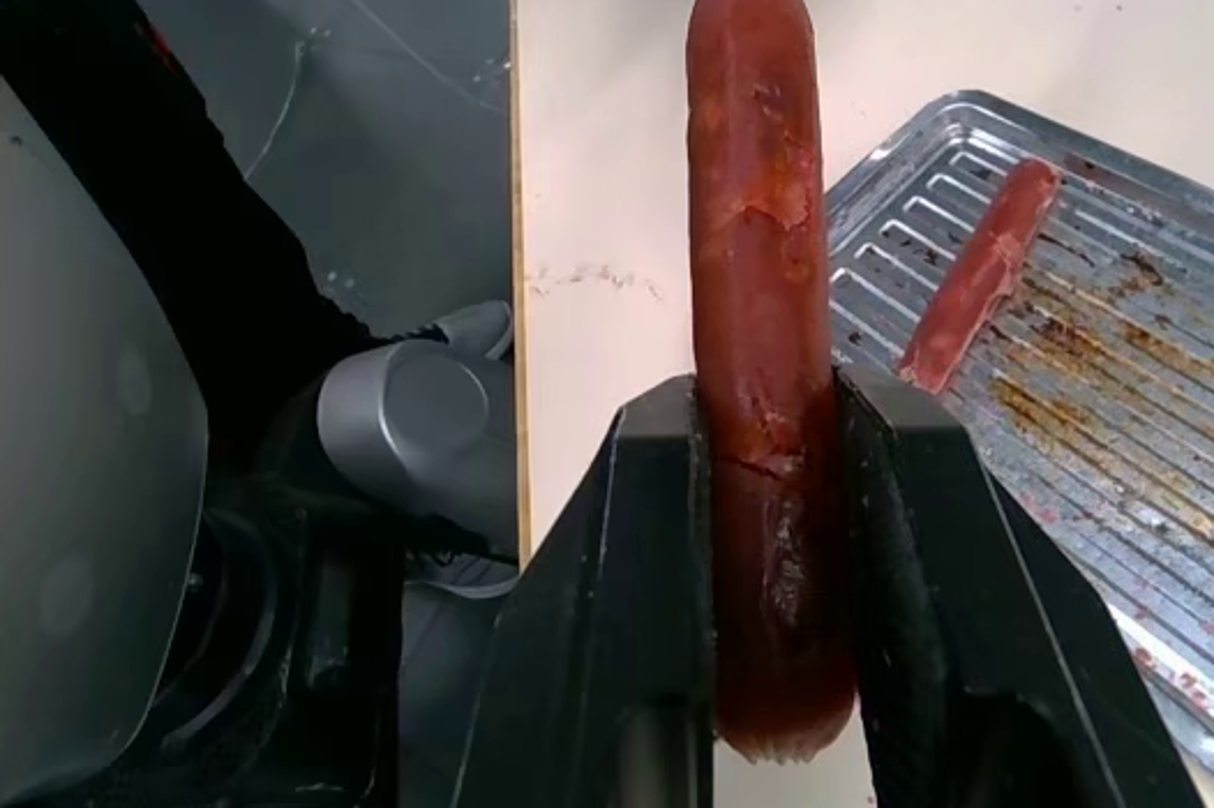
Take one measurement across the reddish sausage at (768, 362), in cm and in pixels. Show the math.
Actual size ≈ 1.3 cm
Edges: (697, 367), (828, 358)
Size in the image = √((828 - 697)² + (367 - 358)²) = 131 px
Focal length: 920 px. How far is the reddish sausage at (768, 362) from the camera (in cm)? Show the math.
Distance from the camera = focal length × actual size / size in the image = 920 × 1.3 / 131 = 9.1 cm
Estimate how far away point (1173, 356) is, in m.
0.247
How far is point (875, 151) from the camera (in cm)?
30.2
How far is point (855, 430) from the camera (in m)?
0.085
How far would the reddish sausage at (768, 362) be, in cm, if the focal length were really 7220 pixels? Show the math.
Distance from the camera = focal length × actual size / size in the image = 7220 × 1.3 / 131 = 71.6 cm
